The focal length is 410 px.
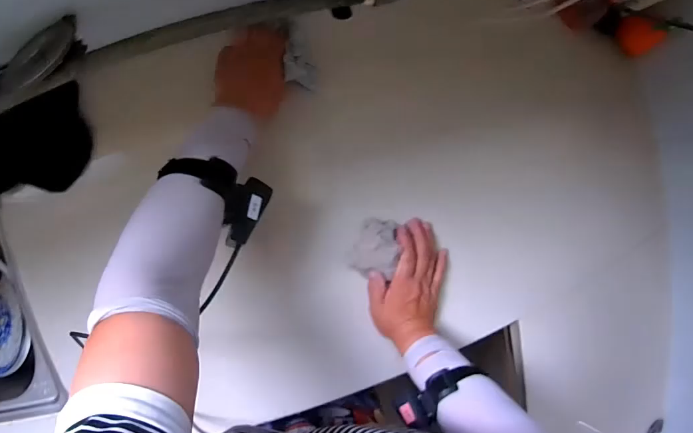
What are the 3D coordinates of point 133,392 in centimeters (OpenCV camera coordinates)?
(-12.2, 10.3, 19.9)

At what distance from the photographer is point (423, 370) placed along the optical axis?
1.536 ft

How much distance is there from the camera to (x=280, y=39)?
1.541 ft

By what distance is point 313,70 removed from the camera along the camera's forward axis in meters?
0.504

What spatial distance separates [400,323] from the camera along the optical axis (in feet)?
1.711

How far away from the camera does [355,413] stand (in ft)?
2.337

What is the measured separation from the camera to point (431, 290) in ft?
1.779

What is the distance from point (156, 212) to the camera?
309 millimetres

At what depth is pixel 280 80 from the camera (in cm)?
47.3

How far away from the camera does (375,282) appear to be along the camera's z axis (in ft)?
1.738
